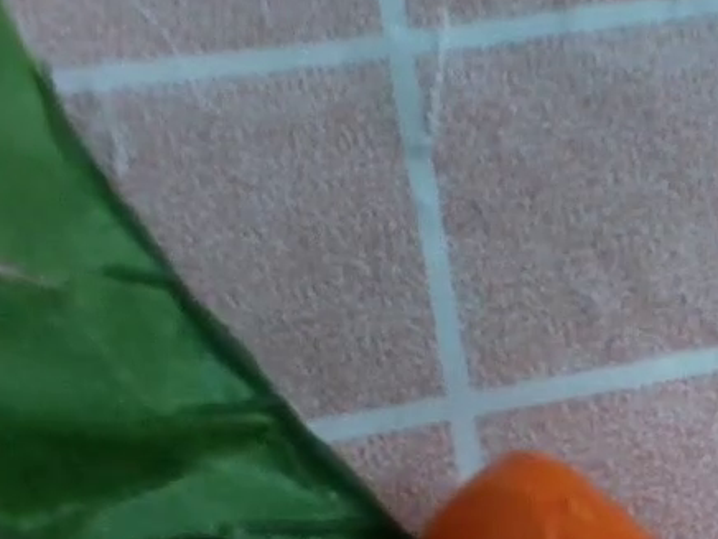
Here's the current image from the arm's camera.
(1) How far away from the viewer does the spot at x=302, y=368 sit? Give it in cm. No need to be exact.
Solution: 16 cm
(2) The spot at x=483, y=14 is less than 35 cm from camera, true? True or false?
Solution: True
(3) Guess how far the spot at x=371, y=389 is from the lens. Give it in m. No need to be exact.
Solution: 0.16 m
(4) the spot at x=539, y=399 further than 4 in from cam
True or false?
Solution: True
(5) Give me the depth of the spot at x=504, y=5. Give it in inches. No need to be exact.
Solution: 6 in
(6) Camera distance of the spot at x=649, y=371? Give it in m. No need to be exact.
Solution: 0.16 m
